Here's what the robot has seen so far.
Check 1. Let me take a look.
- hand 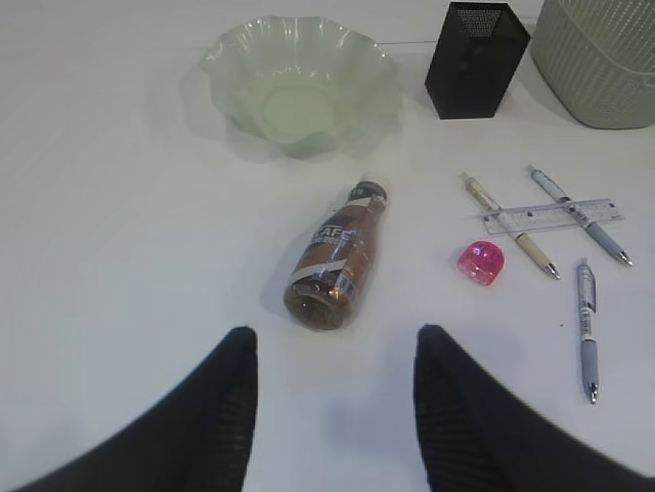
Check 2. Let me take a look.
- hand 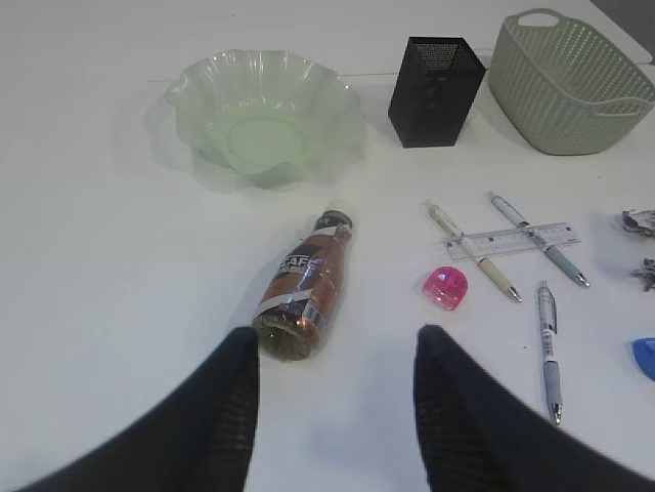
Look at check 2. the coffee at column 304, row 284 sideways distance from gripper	Left by 2.3cm
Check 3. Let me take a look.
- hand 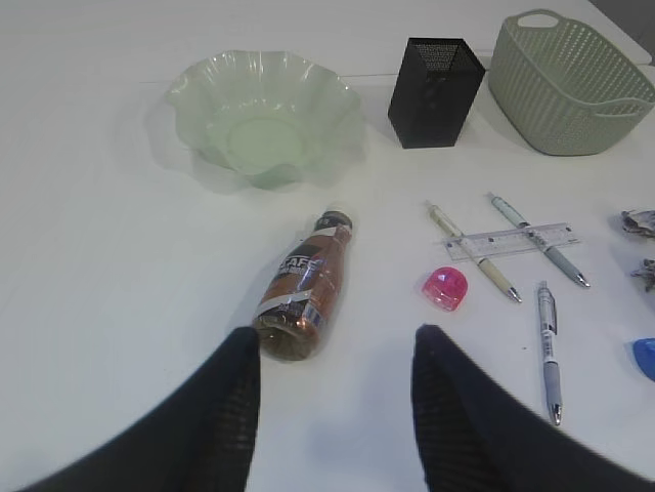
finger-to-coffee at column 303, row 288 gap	28.5cm
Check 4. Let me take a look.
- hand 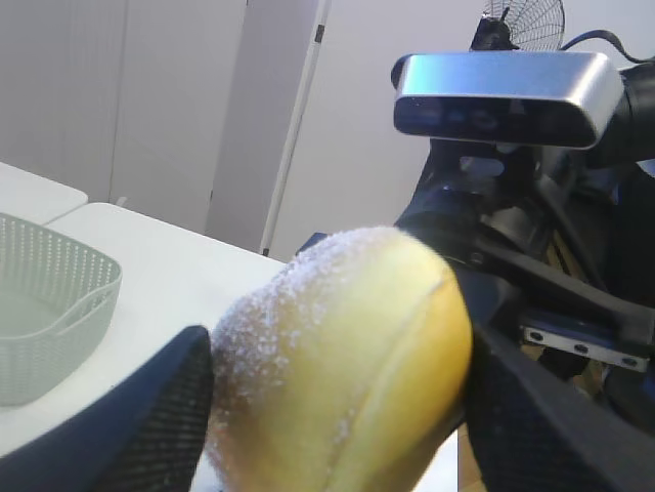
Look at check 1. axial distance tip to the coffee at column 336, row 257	26.5cm
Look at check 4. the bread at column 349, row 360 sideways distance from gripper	Right by 0.2cm
